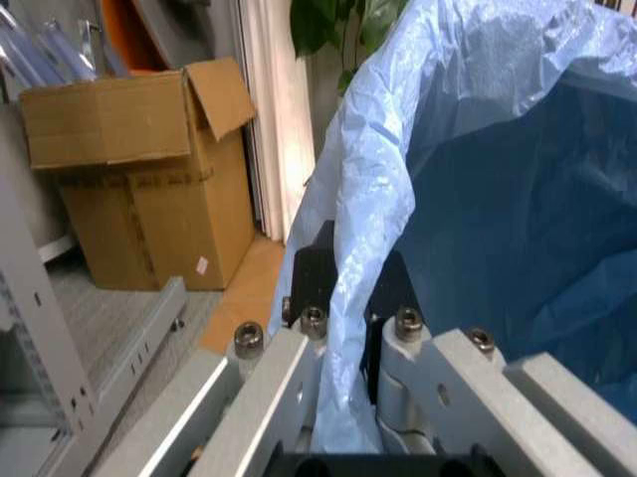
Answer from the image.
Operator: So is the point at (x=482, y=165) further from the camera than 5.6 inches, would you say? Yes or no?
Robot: Yes
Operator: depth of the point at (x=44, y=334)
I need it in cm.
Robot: 55.9 centimeters
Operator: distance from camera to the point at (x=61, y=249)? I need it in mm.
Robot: 1286 millimeters
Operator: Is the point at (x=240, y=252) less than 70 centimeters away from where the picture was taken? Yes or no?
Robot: No
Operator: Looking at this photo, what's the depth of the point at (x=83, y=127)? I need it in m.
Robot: 0.934 meters
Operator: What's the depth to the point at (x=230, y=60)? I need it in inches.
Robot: 44.5 inches
